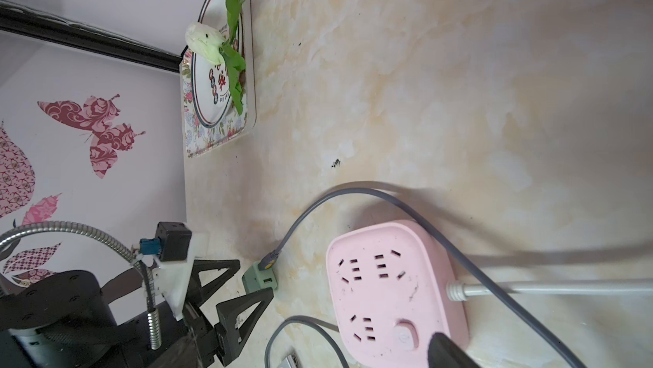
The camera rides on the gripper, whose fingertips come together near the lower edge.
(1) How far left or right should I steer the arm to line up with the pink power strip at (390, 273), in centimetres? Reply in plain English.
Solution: The side offset from the fingertips to the pink power strip at (390, 273) works out to 5.3 centimetres to the right.
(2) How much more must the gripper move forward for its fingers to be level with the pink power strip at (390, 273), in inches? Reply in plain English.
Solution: The remaining forward travel before the fingers are even with the pink power strip at (390, 273) is 3.2 inches.
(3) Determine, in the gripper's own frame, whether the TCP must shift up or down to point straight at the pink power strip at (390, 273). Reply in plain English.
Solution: To aim directly at the pink power strip at (390, 273), the end effector must shift, in its own frame, down.
